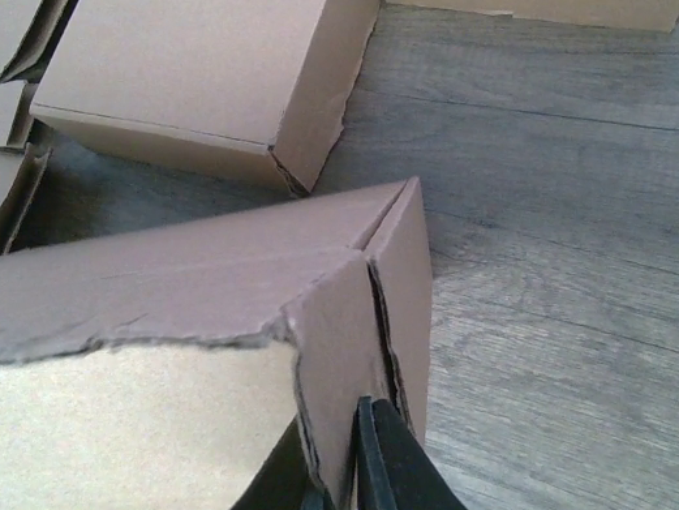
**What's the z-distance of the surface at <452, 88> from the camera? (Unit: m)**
The depth is 0.322 m.

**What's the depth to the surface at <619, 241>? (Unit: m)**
0.273 m from the camera.

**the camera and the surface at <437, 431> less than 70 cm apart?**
yes

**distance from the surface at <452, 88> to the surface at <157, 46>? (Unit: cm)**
That's roughly 18.8 cm.

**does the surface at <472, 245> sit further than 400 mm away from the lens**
no

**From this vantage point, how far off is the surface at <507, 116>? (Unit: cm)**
Estimated at 30.8 cm.

